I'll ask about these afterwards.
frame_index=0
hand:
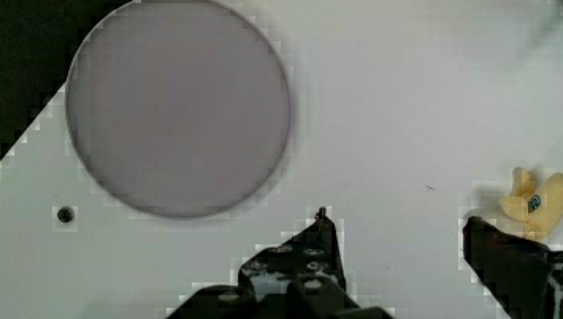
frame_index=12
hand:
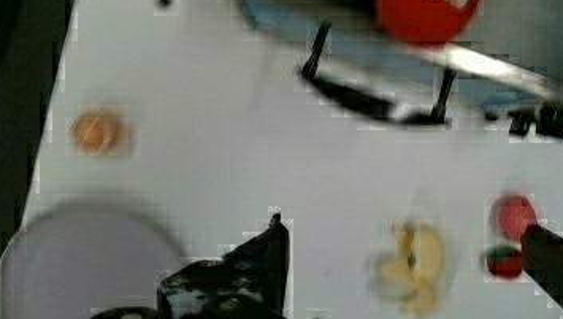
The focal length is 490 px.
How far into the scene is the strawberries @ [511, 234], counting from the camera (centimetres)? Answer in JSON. {"value_cm": 55.7}
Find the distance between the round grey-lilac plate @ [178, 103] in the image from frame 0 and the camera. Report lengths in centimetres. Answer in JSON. {"value_cm": 51.3}
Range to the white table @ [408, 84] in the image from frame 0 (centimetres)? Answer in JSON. {"value_cm": 53.2}
